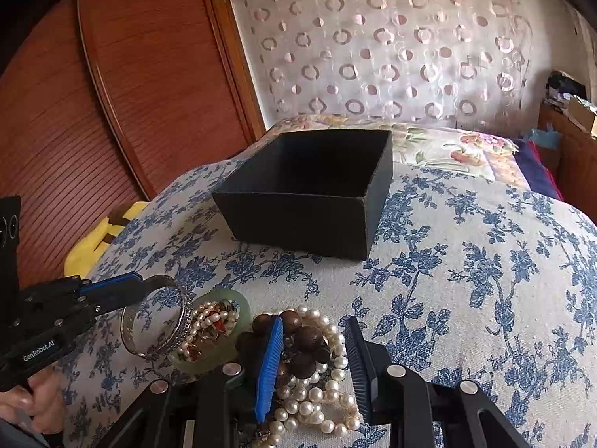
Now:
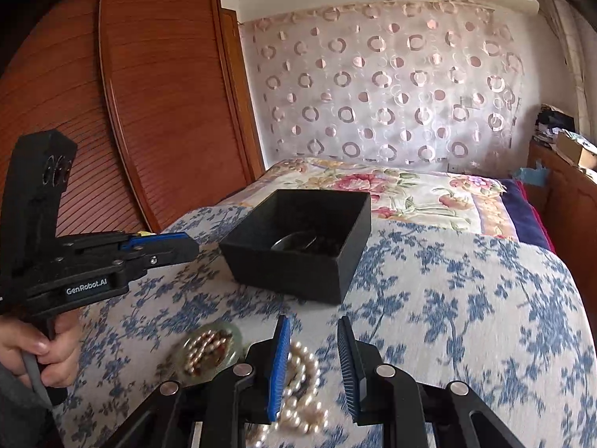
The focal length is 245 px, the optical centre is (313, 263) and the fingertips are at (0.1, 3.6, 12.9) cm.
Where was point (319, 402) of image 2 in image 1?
[347, 392]
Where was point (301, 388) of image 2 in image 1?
[325, 370]
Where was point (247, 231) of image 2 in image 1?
[248, 179]
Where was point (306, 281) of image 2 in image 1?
[323, 232]
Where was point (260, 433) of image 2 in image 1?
[274, 434]
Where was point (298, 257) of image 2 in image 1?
[313, 201]
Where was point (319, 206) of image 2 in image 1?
[334, 145]
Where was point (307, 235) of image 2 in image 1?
[321, 179]
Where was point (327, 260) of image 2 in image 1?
[350, 201]
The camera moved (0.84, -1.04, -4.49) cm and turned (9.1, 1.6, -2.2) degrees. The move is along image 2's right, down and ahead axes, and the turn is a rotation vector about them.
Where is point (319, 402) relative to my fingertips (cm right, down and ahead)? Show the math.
Same point in image 1: (347, 392)
Lens distortion: too large to triangulate
Depth ≈ 15.4 cm
Right of the camera ≈ 0.4 cm
Down from the camera ≈ 9.9 cm
From the fingertips = (right, down, depth) - fingertips = (0.4, 9.9, 15.4) - (0.1, 3.6, 12.9) = (0.3, 6.3, 2.5) cm
Would the fingertips close on that exact spot? no
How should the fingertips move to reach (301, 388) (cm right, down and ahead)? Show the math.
Same point in image 1: (325, 370)
Lens distortion: too large to triangulate
Depth ≈ 16.2 cm
Right of the camera ≈ -0.9 cm
Down from the camera ≈ 9.1 cm
From the fingertips = (right, down, depth) - fingertips = (-0.9, 9.1, 16.2) - (0.1, 3.6, 12.9) = (-1.0, 5.5, 3.3) cm
Would the fingertips close on that exact spot? no
